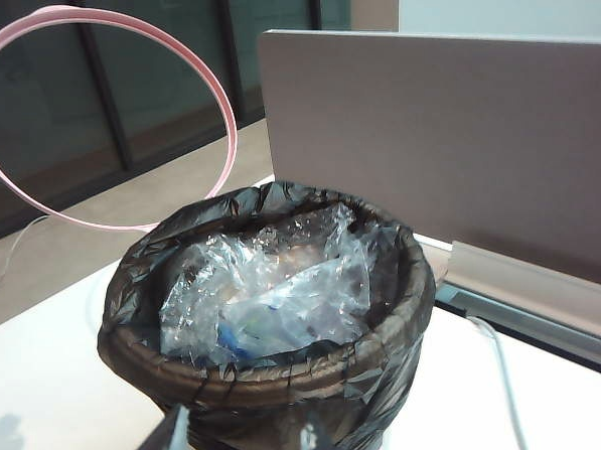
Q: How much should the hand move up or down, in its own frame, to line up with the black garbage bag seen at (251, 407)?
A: Down by 0.133 m.
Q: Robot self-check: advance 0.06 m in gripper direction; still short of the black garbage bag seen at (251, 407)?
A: Yes.
